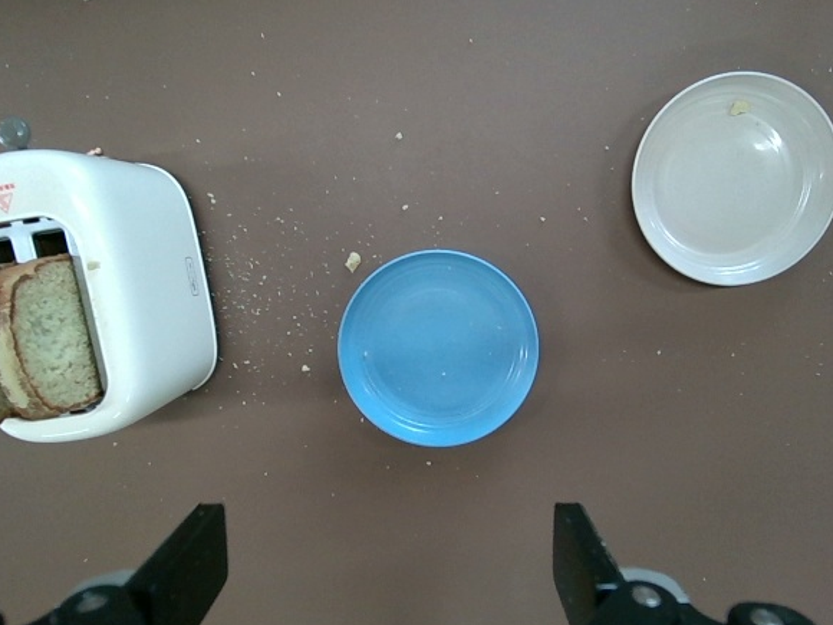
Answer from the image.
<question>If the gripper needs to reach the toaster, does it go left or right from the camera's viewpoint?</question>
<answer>left</answer>
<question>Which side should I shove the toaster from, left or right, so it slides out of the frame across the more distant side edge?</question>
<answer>left</answer>
